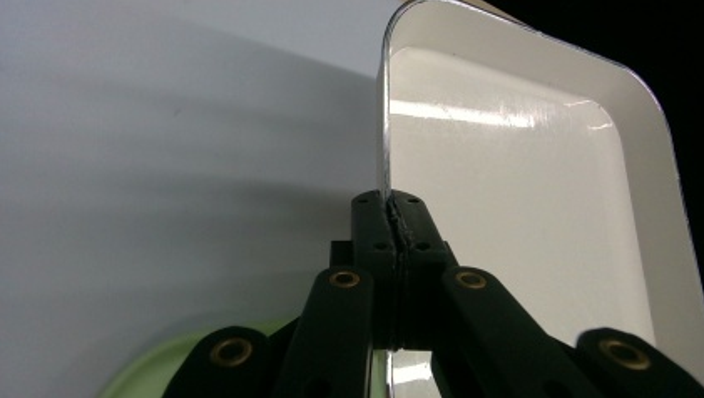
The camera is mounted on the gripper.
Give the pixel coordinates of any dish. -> (517, 191)
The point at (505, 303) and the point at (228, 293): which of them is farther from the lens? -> The point at (228, 293).
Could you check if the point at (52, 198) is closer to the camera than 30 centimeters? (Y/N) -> Y.
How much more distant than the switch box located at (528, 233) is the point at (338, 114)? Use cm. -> Not visible.
